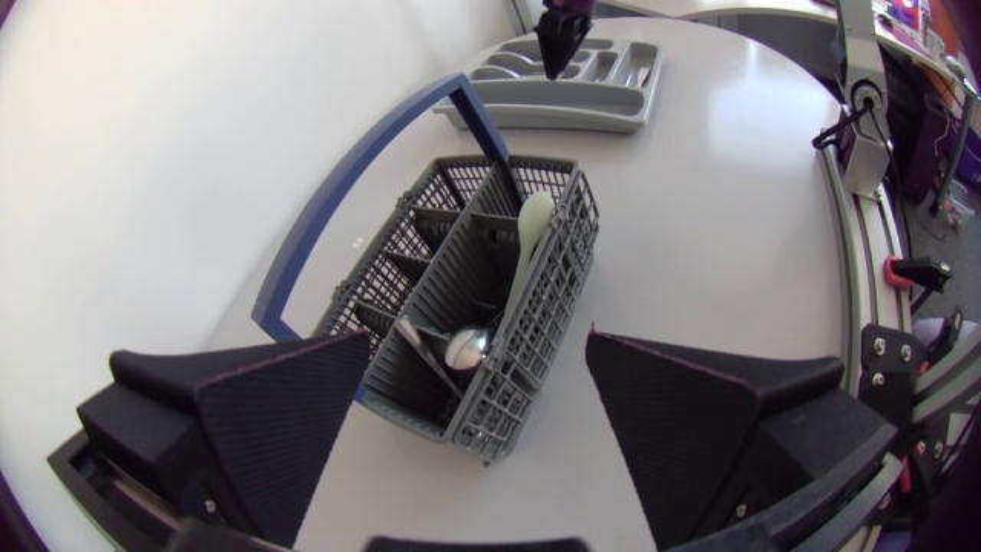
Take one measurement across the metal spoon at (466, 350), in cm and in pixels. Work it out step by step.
Actual span ≈ 2.6 cm
Edges: (466, 328), (466, 370)
Span in pixels = 370 − 328 = 42 px
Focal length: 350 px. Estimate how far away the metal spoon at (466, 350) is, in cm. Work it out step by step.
Distance from the camera = focal length × actual span ÷ span in pixels = 350 × 2.6 ÷ 42 = 21.7 cm
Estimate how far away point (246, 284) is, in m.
0.59
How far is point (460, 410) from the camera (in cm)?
17.3
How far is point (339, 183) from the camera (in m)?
0.17
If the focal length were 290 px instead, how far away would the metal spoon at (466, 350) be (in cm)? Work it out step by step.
Distance from the camera = focal length × actual span ÷ span in pixels = 290 × 2.6 ÷ 42 = 18.0 cm
